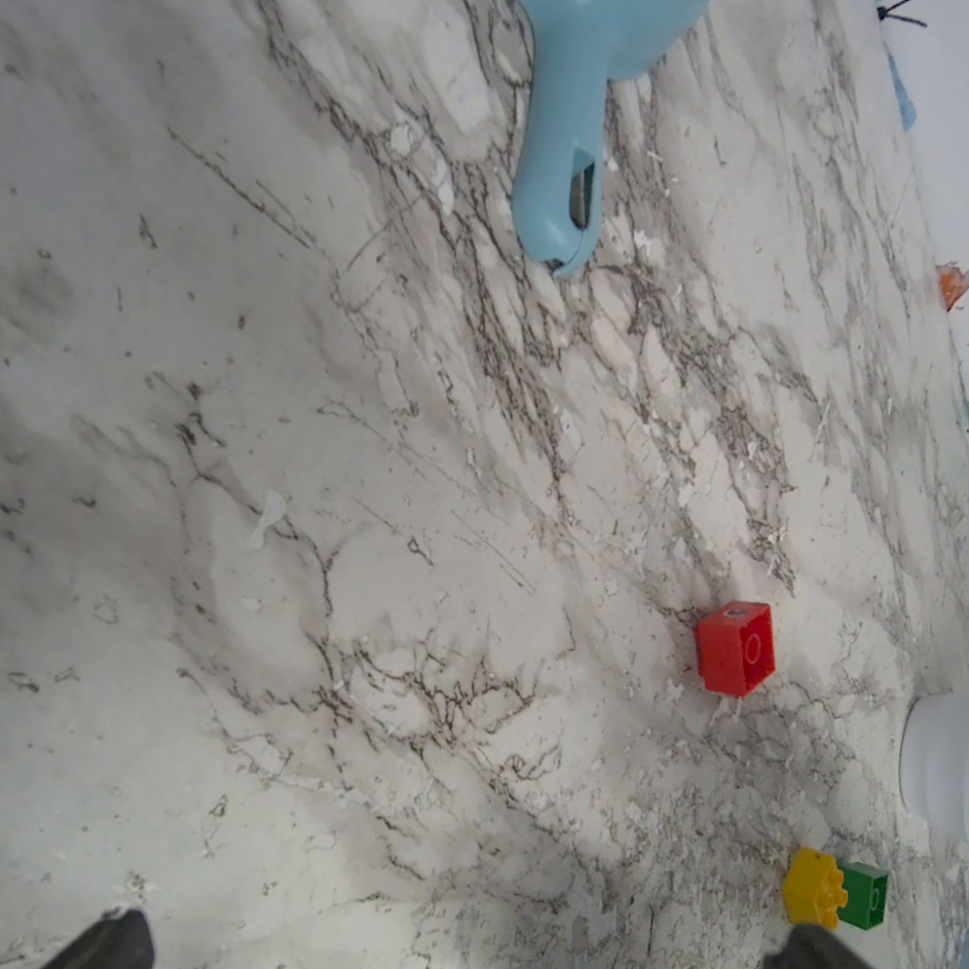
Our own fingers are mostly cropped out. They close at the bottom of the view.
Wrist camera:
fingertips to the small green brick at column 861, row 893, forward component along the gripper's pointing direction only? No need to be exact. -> 22 cm
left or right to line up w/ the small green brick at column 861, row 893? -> right
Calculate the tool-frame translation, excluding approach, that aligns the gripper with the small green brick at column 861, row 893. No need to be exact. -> 26 cm right / 27 cm down
